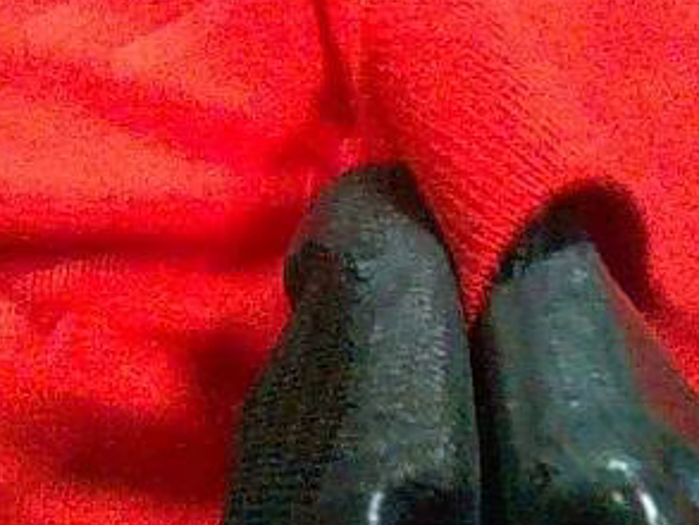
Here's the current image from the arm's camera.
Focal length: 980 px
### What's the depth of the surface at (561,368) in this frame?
67 millimetres

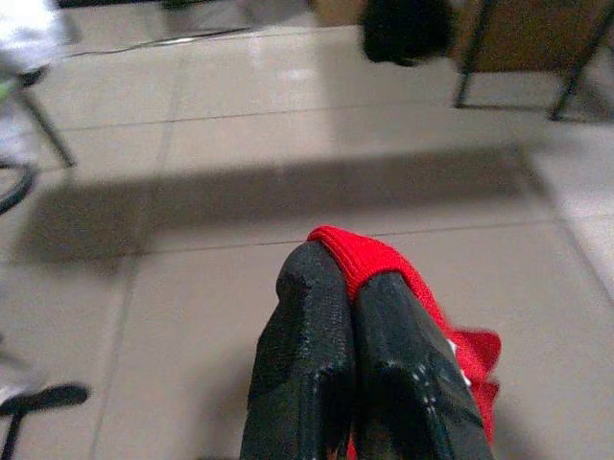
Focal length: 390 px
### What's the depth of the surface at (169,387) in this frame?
808 millimetres

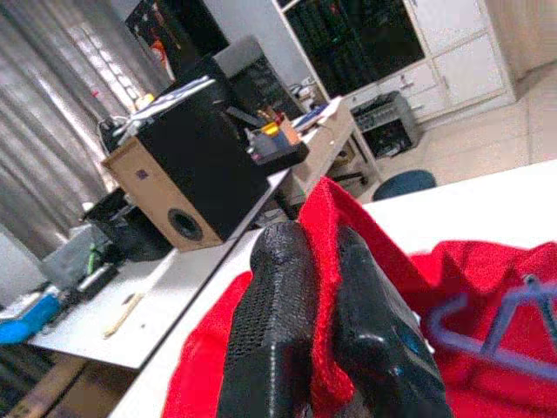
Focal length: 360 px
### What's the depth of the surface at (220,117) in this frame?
948 millimetres

